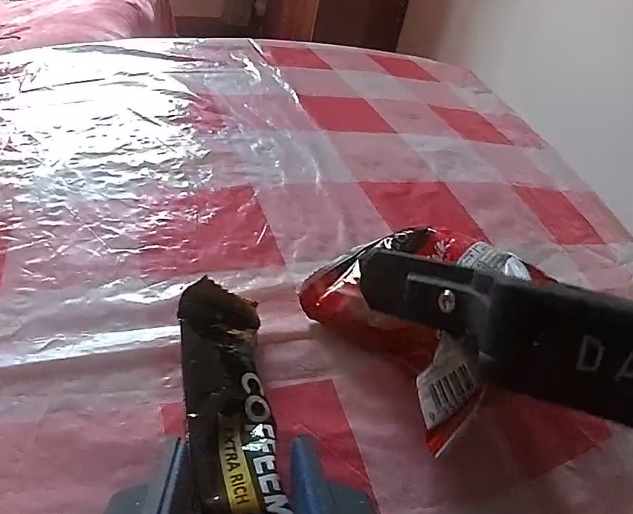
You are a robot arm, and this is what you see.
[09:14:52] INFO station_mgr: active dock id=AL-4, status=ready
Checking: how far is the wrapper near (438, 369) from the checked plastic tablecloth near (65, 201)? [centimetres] 17 centimetres
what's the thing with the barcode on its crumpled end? a crumpled snack wrapper
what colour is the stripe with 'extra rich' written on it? the stripe is yellow.
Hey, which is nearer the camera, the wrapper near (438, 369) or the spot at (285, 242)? the wrapper near (438, 369)
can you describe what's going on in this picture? a table with a shiny checked plastic cover has a couple of wrappers on it. one is a dark coffee packet near the gripper's fingers at the bottom, and the other is a crumpled red one partly behind a black arm-like object coming in from the right. there's a plain pale wall in the background.
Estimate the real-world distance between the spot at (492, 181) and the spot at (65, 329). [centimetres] 26 centimetres
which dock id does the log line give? AL-4
